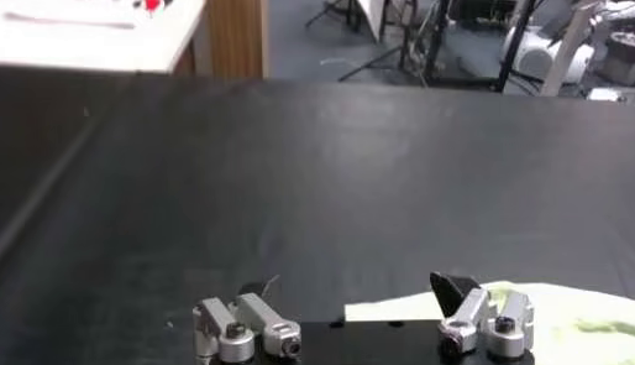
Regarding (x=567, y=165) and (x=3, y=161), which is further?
(x=567, y=165)

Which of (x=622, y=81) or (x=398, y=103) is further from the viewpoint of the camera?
(x=622, y=81)

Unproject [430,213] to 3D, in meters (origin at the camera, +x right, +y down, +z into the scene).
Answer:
(0.105, 0.028, 0.368)

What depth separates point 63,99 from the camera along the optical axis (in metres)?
0.47

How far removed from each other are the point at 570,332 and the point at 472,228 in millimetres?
126

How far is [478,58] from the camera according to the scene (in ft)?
9.95

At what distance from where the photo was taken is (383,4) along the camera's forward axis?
10.172 ft

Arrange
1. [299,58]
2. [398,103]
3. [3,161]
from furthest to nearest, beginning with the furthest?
[299,58]
[398,103]
[3,161]

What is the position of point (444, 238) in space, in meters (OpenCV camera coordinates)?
(0.110, 0.048, 0.345)

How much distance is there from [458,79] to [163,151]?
248.4 cm

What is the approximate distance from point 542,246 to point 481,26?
12.721ft

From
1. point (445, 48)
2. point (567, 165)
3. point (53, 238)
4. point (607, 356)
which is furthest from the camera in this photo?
point (445, 48)

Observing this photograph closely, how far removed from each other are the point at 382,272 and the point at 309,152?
6.56 inches

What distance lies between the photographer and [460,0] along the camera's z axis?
12.124 feet

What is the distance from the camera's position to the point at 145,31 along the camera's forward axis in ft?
2.21

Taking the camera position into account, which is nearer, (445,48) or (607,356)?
(607,356)

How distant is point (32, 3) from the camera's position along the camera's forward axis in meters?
0.70

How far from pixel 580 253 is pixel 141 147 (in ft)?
1.39

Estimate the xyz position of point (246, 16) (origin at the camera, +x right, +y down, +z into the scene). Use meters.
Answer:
(-0.165, -0.387, 0.965)

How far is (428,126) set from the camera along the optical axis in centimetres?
49.2

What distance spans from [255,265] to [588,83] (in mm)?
3243

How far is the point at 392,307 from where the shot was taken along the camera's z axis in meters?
0.28

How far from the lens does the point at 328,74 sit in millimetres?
2560
